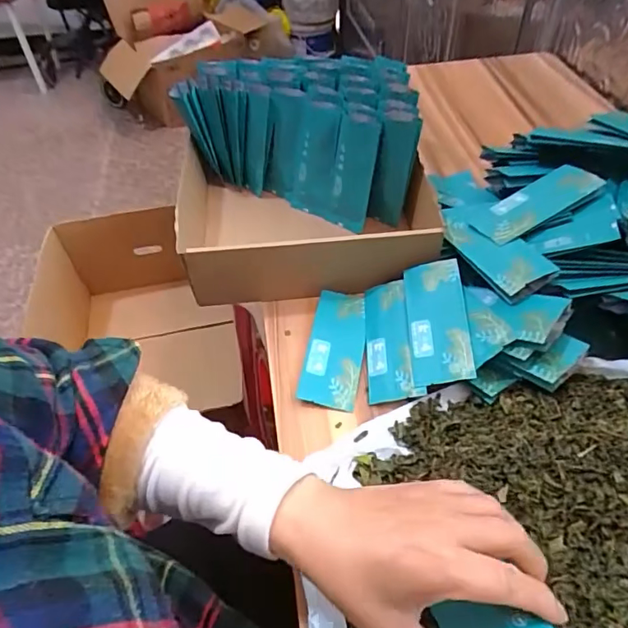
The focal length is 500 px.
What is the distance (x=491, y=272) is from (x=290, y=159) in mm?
287

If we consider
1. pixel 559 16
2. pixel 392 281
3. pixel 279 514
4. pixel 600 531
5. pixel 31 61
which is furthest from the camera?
pixel 31 61

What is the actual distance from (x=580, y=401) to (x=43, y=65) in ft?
8.440

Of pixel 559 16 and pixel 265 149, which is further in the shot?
pixel 559 16

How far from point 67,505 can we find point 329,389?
0.940ft

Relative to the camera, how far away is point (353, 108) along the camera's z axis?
1.896 ft

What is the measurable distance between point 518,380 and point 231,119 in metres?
0.446

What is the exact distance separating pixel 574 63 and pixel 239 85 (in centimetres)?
68.7

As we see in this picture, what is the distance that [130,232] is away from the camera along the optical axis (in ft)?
2.758

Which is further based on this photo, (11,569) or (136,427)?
(136,427)

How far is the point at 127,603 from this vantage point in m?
0.206

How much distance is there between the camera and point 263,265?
1.686ft

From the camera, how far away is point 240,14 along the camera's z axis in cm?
221.4

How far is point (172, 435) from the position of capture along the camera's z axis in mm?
319

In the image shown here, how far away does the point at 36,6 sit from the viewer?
2.121 meters

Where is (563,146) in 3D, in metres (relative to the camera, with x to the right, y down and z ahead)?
(0.286, -0.192, 0.570)

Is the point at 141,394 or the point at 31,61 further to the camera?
the point at 31,61

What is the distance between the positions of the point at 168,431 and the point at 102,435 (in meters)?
0.040

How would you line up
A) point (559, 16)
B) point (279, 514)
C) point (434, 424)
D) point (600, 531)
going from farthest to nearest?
1. point (559, 16)
2. point (434, 424)
3. point (600, 531)
4. point (279, 514)

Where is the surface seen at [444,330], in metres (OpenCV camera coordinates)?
(0.124, 0.016, 0.472)

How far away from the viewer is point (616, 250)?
0.470 m

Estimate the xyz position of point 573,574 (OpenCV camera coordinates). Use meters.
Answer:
(0.156, 0.157, 0.299)

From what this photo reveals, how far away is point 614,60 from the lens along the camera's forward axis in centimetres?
83.0
